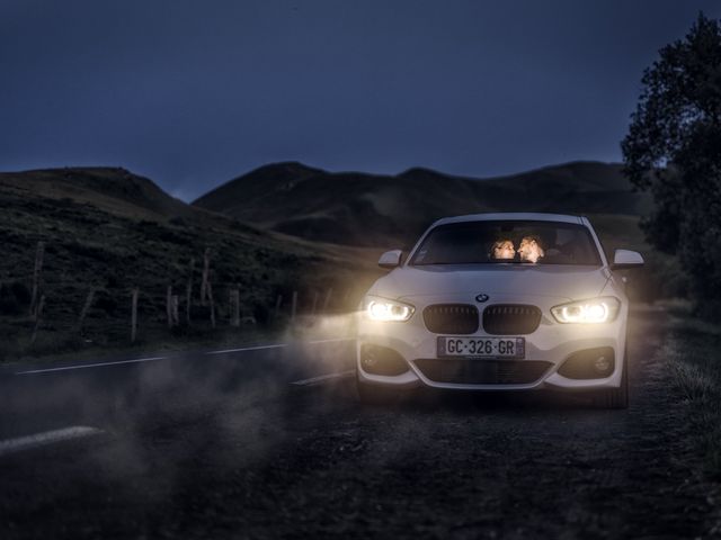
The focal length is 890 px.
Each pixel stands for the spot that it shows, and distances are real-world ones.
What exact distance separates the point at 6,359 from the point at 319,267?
6293 cm

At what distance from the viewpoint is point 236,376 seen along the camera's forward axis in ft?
33.4

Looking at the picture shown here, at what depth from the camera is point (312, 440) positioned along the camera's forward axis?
6.01 meters

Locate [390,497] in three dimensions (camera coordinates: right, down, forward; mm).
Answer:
(150, 1146, 4477)

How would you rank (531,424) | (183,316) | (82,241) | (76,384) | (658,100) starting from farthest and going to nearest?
(82,241), (183,316), (658,100), (76,384), (531,424)

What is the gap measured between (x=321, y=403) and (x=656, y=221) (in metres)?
41.1

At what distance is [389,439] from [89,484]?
2151 millimetres

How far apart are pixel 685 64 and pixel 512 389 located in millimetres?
21845

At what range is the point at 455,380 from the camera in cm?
715

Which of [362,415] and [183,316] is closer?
[362,415]

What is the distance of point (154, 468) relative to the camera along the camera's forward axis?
5.05 metres

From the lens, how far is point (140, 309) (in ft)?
113

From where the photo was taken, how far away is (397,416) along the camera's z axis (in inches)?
278

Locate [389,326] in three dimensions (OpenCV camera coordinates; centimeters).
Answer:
(24, 47, 742)

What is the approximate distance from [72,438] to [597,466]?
3.41 metres

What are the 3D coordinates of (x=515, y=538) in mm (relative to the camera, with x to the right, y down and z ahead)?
(656, 1139, 3777)

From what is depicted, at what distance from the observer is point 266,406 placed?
7.64 metres

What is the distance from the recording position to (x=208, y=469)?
5.03 meters

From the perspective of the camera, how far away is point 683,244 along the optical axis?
116 feet

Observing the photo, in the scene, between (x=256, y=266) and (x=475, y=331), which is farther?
(x=256, y=266)

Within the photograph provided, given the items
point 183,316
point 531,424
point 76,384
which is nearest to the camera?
point 531,424

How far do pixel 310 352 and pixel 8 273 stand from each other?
86.7ft

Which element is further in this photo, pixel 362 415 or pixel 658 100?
pixel 658 100
